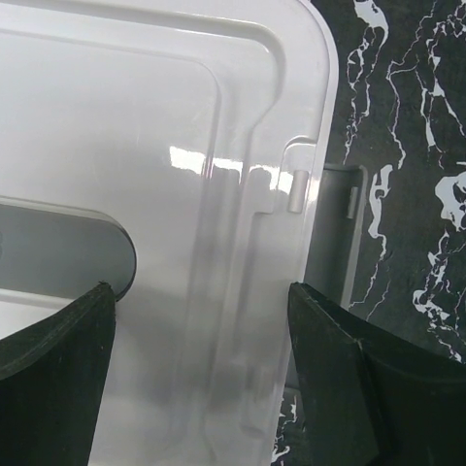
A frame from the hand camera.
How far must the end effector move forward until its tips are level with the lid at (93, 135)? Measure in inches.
1.6 inches

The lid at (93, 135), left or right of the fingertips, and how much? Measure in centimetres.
3.2 centimetres to the left

